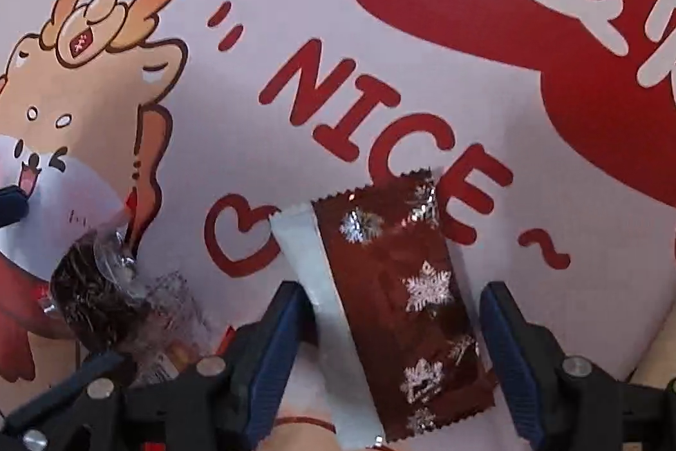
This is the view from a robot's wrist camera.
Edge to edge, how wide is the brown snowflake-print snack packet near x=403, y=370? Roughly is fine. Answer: Roughly 0.04 m.
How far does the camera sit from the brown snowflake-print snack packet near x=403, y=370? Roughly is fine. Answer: Roughly 0.11 m.
